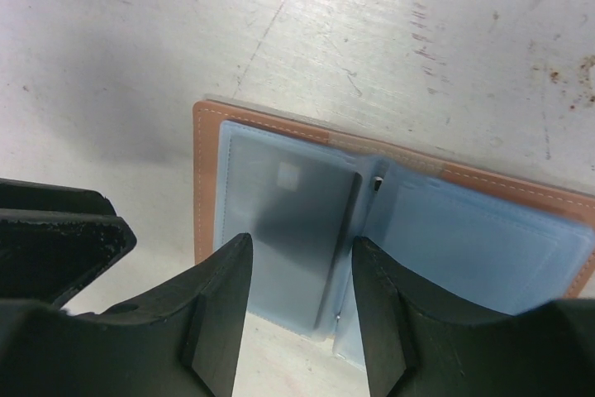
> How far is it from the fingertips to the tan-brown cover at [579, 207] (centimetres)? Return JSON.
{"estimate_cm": 10.1}
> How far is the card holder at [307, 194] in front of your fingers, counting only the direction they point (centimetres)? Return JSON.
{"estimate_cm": 1.0}
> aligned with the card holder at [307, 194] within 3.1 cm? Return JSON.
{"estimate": true}
